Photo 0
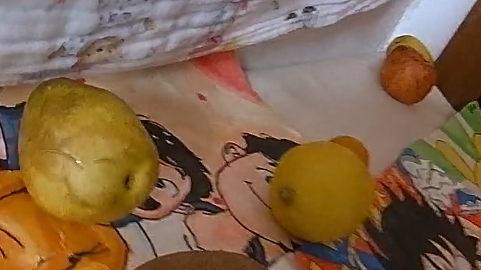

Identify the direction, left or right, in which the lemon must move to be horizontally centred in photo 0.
left
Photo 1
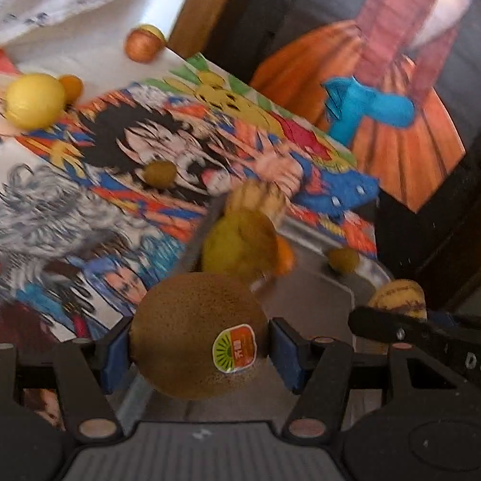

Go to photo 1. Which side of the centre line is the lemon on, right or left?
left
